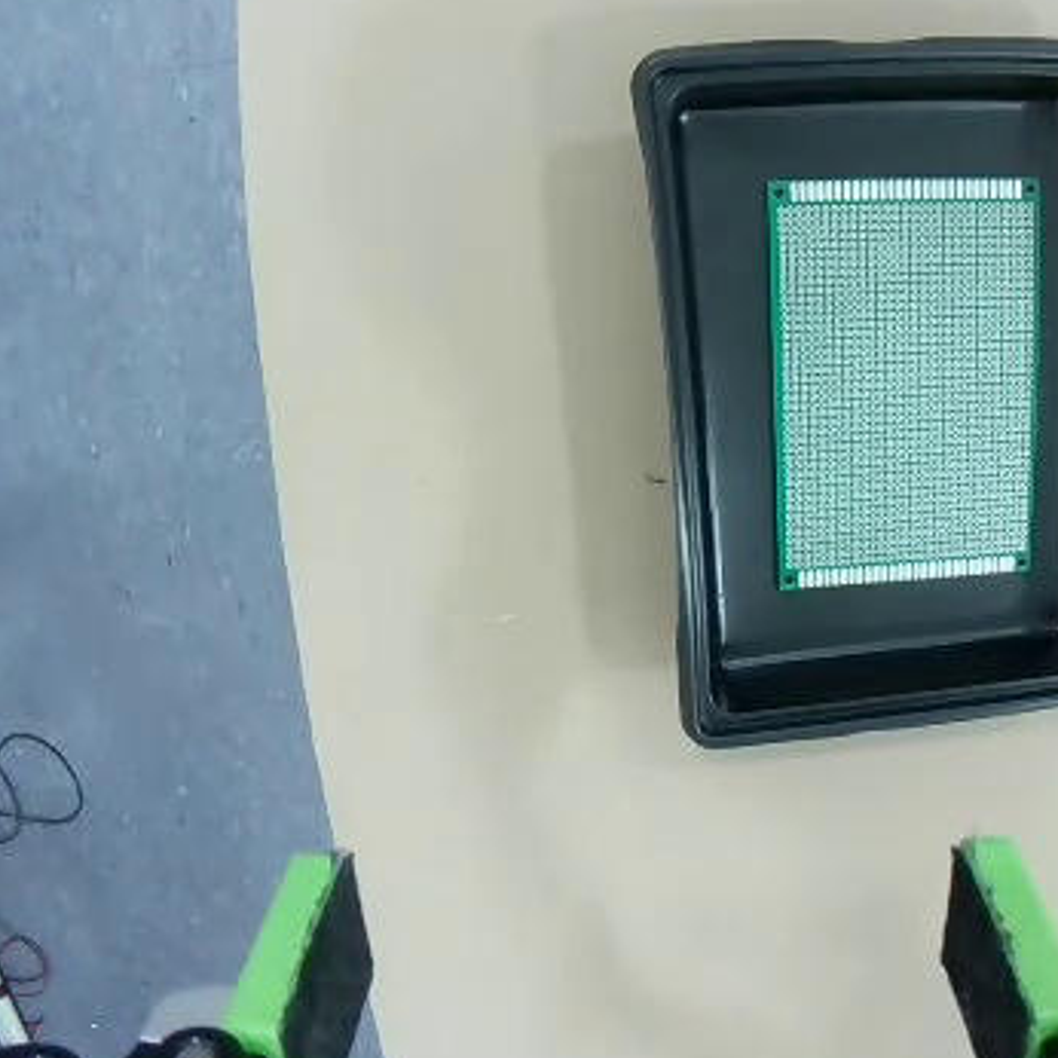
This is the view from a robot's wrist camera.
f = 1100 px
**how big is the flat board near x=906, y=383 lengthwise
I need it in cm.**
It measures roughly 11.9 cm.

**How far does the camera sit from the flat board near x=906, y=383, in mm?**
312 mm.

